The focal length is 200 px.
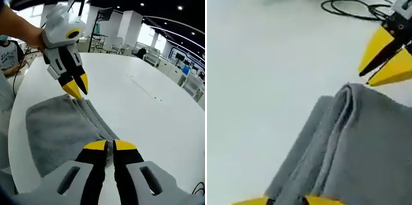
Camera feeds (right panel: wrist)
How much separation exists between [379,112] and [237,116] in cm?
17.3

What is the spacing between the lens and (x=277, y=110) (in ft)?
0.86

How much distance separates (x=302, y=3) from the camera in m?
0.56

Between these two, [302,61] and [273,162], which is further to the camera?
[302,61]

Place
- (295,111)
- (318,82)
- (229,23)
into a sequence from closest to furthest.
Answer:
(295,111), (318,82), (229,23)

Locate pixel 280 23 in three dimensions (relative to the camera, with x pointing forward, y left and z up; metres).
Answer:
(0.450, 0.066, 0.185)

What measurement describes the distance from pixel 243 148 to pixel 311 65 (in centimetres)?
17.8

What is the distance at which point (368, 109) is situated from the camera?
20.6 cm

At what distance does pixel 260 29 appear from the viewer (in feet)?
1.40

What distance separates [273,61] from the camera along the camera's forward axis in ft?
1.11

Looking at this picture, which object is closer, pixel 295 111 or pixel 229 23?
pixel 295 111

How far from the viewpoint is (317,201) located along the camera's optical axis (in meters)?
0.10

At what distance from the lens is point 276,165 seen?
0.21m

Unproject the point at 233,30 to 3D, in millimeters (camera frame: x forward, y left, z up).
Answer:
(426, 172, 167)

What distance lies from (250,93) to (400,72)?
0.659 feet

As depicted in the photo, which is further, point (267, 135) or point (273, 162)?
point (267, 135)

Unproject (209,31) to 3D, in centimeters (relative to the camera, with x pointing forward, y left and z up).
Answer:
(42.8, 23.8, 17.3)

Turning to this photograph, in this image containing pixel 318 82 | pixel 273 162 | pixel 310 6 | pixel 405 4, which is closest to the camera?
pixel 405 4

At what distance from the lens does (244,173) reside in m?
0.20

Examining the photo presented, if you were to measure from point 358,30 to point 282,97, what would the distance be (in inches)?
10.83

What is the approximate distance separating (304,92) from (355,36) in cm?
21.6

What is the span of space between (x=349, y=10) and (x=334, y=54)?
0.846ft

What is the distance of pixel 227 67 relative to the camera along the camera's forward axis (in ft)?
1.06
